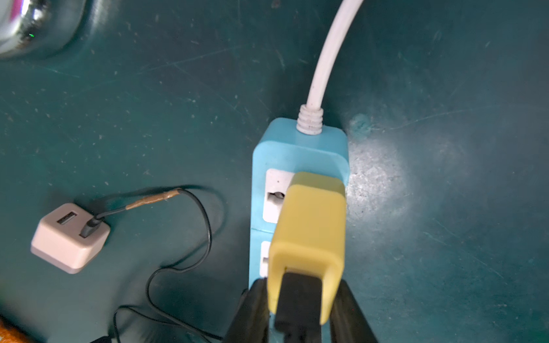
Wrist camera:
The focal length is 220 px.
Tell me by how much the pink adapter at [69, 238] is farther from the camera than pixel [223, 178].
2.7 cm
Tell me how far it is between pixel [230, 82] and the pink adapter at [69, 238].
17.9 cm
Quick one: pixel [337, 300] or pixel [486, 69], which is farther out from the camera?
Pixel [486, 69]
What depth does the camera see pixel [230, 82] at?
13.0 cm
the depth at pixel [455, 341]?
19.7 cm
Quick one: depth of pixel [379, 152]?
12.9 cm
